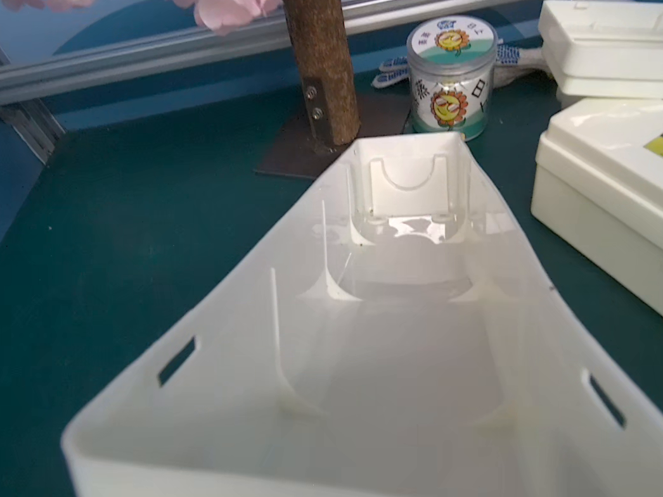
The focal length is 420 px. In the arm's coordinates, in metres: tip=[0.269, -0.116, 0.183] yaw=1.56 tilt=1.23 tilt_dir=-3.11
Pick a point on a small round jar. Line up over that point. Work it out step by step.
Small round jar: pixel (450, 45)
Going straight down, the gripper lands: below the image
Gap right in the image: about 0.065 m
Gap up in the image: about 0.339 m
Image right, in the arm's axes = (cos(yaw), sin(yaw)) = (cos(1.56), sin(1.56)) = (0.011, 1.000)
Image up, in the arm's axes = (-sin(yaw), cos(yaw)) = (-1.000, 0.011)
Move = gap right * image right + gap up * image up = 0.065 * (0.011, 1.000) + 0.339 * (-1.000, 0.011) = (-0.338, 0.069) m
Target = tip + move = (0.269, -0.116) + (-0.338, 0.069) = (-0.069, -0.047) m
Distance to move = sqrt((-0.338)^2 + 0.069^2) = 0.345 m
Lined up to begin with (within 0.02 m)? 0.345 >= 0.02, so no
